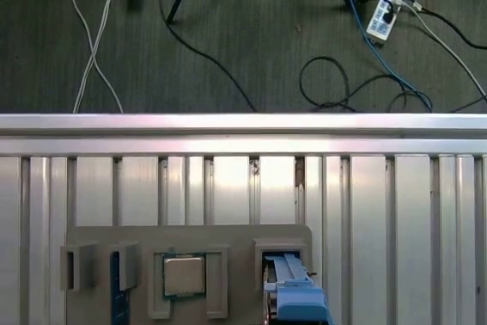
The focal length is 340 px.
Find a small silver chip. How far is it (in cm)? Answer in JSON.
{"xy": [183, 272], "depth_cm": 27.8}
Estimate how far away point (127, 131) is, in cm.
29.9
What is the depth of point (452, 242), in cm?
30.2
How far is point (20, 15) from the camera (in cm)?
114.3
